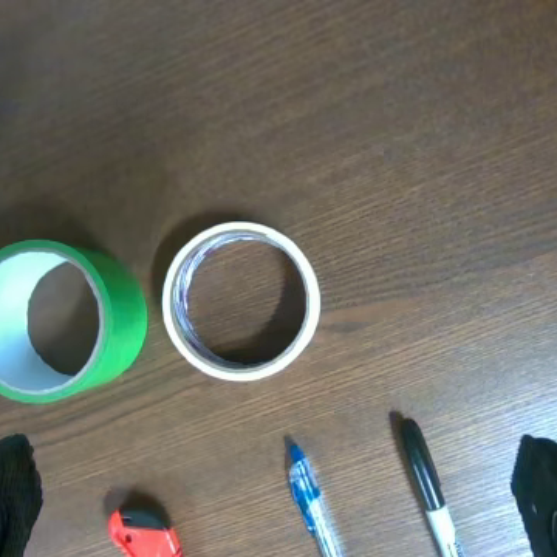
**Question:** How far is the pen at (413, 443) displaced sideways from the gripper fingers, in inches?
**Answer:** Should be 3.0 inches to the right.

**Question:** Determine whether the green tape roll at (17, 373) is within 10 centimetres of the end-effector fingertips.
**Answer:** no

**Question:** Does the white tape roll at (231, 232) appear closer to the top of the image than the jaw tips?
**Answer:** Yes.

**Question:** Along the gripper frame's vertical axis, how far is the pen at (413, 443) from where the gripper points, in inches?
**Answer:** The up/down offset of the pen at (413, 443) from the tool axis, in the tool frame, is 5.4 inches down.

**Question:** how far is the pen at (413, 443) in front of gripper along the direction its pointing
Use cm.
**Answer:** 15.2 centimetres.

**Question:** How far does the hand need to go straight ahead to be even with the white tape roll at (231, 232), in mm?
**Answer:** 205 millimetres from the fingertips.

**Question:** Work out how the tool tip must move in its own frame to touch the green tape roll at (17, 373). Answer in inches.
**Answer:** Shift 6.1 inches to the left, 4.0 inches down and 6.6 inches forward.

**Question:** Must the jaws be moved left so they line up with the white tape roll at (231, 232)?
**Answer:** yes

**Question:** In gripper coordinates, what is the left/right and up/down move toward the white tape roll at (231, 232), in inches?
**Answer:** To center the white tape roll at (231, 232) on the tool axis, the gripper moves 1.2 inches to the left and 1.1 inches down.

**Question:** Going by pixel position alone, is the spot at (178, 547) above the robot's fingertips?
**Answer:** No.

